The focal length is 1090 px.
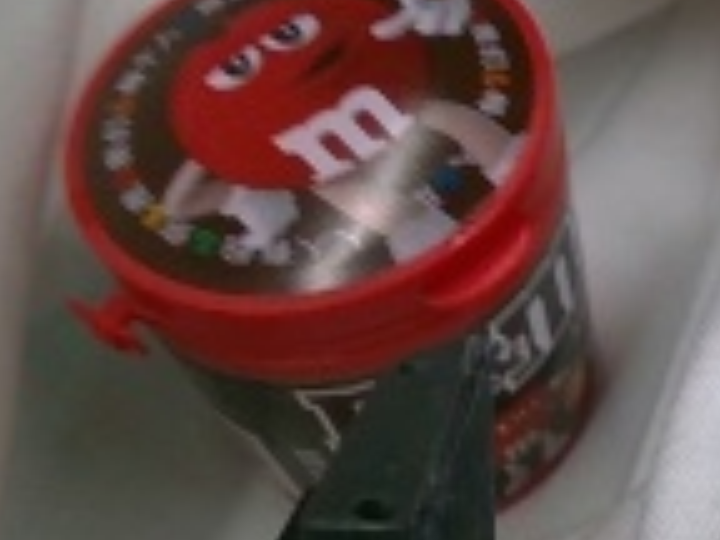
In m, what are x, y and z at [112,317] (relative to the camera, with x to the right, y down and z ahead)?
(-0.030, 0.006, 0.146)

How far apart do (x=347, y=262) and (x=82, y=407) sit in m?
0.10

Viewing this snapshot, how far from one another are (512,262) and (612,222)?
3.34 inches

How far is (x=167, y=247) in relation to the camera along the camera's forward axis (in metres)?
0.14

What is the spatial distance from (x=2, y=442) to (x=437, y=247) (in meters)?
0.09

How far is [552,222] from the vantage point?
14.2 cm

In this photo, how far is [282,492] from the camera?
19.4cm

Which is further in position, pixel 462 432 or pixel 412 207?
pixel 412 207

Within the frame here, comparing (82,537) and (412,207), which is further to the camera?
(82,537)

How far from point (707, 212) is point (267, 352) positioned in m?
0.11

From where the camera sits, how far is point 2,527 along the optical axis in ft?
0.67

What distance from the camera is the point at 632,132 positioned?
8.74 inches

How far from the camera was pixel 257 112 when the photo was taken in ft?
0.47

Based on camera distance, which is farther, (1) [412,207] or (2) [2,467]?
(2) [2,467]

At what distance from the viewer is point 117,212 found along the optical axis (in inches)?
5.63

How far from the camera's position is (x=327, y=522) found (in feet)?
0.25

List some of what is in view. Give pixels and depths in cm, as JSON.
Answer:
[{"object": "candy tub", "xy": [317, 172], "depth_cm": 13.7}]

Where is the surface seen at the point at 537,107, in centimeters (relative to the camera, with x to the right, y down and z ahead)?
(2.3, -2.0, 13.7)
